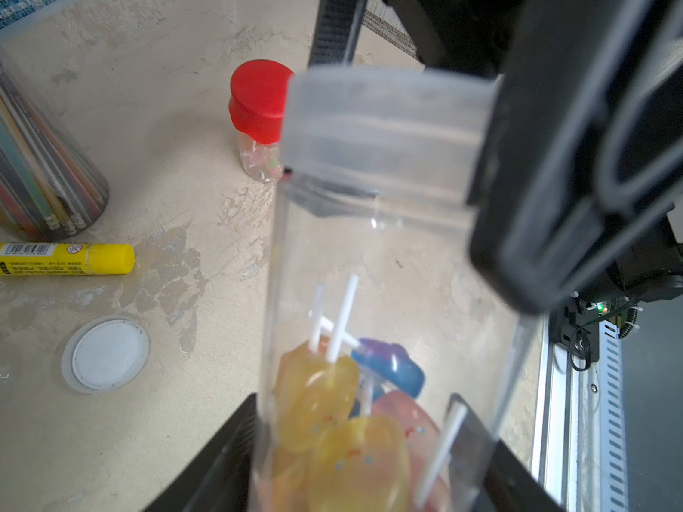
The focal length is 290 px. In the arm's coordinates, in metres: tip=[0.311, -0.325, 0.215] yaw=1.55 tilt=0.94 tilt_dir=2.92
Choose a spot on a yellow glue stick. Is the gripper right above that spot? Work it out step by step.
Yellow glue stick: pixel (47, 263)
Going straight down, the gripper lands at: (305, 399)
Offset right in the image ≈ -0.210 m
Offset up in the image ≈ 0.092 m
Image right, in the arm's axes = (cos(yaw), sin(yaw)) = (cos(1.55), sin(1.55)) = (0.021, 1.000)
Image up, in the arm's axes = (-sin(yaw), cos(yaw)) = (-1.000, 0.021)
Move = offset right × image right + offset up × image up = -0.210 × (0.021, 1.000) + 0.092 × (-1.000, 0.021) = (-0.096, -0.208) m
Target = tip + move = (0.311, -0.325) + (-0.096, -0.208) = (0.215, -0.533) m
Distance to move = √((-0.096)² + (-0.208)²) = 0.229 m
Lined up (within 0.02 m)? 0.229 ≥ 0.02, so no
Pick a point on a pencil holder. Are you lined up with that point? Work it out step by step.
Pencil holder: pixel (32, 183)
Going straight down, the gripper lands at: (305, 399)
Offset right in the image ≈ -0.206 m
Offset up in the image ≈ 0.130 m
Image right, in the arm's axes = (cos(yaw), sin(yaw)) = (cos(1.55), sin(1.55)) = (0.021, 1.000)
Image up, in the arm's axes = (-sin(yaw), cos(yaw)) = (-1.000, 0.021)
Move = offset right × image right + offset up × image up = -0.206 × (0.021, 1.000) + 0.130 × (-1.000, 0.021) = (-0.134, -0.203) m
Target = tip + move = (0.311, -0.325) + (-0.134, -0.203) = (0.177, -0.528) m
Distance to move = √((-0.134)² + (-0.203)²) = 0.243 m
Lined up (within 0.02 m)? 0.243 ≥ 0.02, so no
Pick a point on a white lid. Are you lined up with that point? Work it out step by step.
White lid: pixel (107, 349)
Going straight down, the gripper lands at: (305, 399)
Offset right in the image ≈ -0.162 m
Offset up in the image ≈ 0.036 m
Image right, in the arm's axes = (cos(yaw), sin(yaw)) = (cos(1.55), sin(1.55)) = (0.021, 1.000)
Image up, in the arm's axes = (-sin(yaw), cos(yaw)) = (-1.000, 0.021)
Move = offset right × image right + offset up × image up = -0.162 × (0.021, 1.000) + 0.036 × (-1.000, 0.021) = (-0.039, -0.161) m
Target = tip + move = (0.311, -0.325) + (-0.039, -0.161) = (0.272, -0.486) m
Distance to move = √((-0.039)² + (-0.161)²) = 0.166 m
Lined up (within 0.02 m)? 0.166 ≥ 0.02, so no
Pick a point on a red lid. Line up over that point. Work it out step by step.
Red lid: pixel (259, 83)
Going straight down, the gripper lands at: (305, 399)
Offset right in the image ≈ -0.067 m
Offset up in the image ≈ 0.237 m
Image right, in the arm's axes = (cos(yaw), sin(yaw)) = (cos(1.55), sin(1.55)) = (0.021, 1.000)
Image up, in the arm's axes = (-sin(yaw), cos(yaw)) = (-1.000, 0.021)
Move = offset right × image right + offset up × image up = -0.067 × (0.021, 1.000) + 0.237 × (-1.000, 0.021) = (-0.238, -0.062) m
Target = tip + move = (0.311, -0.325) + (-0.238, -0.062) = (0.073, -0.387) m
Distance to move = √((-0.238)² + (-0.062)²) = 0.246 m
Lined up to begin with (within 0.02 m)? 0.246 ≥ 0.02, so no
